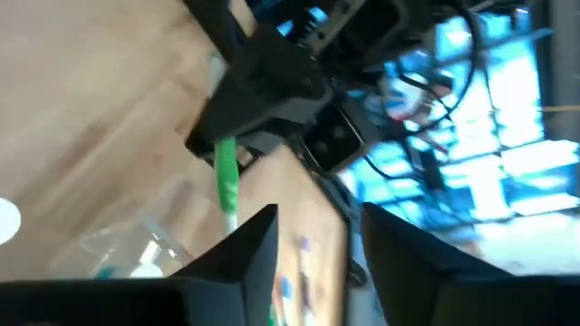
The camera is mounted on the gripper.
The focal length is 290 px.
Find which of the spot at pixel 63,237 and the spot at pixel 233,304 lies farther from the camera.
spot at pixel 63,237
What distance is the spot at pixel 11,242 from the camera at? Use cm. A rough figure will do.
19
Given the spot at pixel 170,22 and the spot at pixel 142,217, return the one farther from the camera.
spot at pixel 170,22
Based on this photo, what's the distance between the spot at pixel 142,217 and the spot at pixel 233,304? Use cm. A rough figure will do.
26
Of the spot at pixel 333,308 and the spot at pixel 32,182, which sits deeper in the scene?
spot at pixel 333,308
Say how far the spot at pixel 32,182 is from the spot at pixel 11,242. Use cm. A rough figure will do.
4
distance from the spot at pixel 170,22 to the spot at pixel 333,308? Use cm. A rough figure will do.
54
